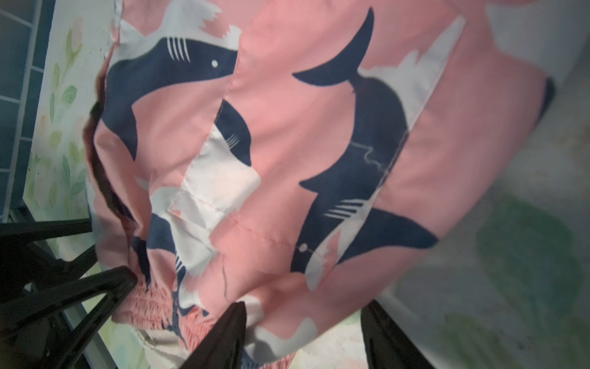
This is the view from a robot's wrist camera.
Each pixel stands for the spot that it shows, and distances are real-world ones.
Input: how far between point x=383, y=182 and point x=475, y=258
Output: 0.051 m
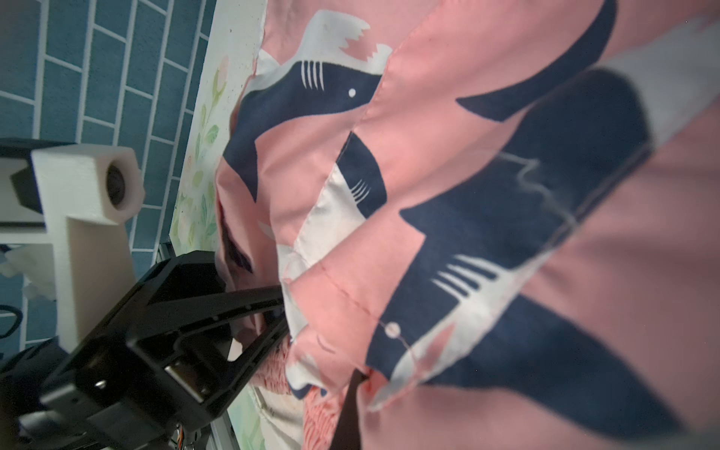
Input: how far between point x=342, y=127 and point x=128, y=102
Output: 0.499 m
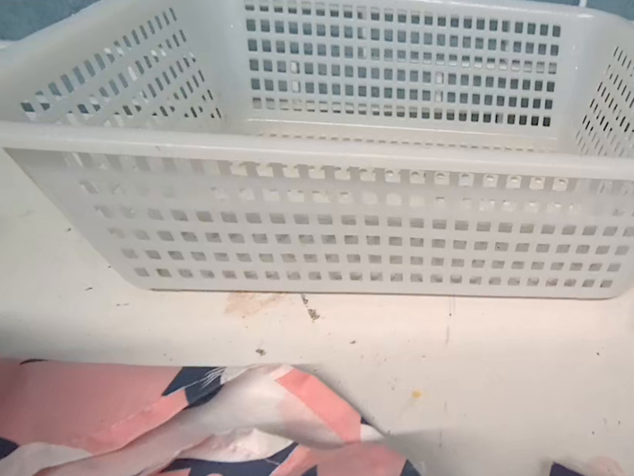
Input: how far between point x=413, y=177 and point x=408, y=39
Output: 0.236 m
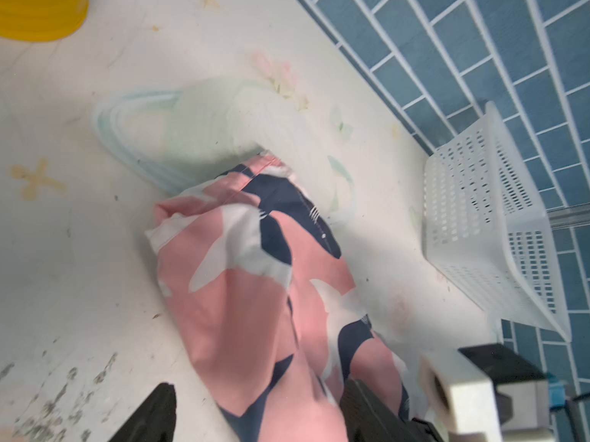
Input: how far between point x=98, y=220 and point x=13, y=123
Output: 0.064 m
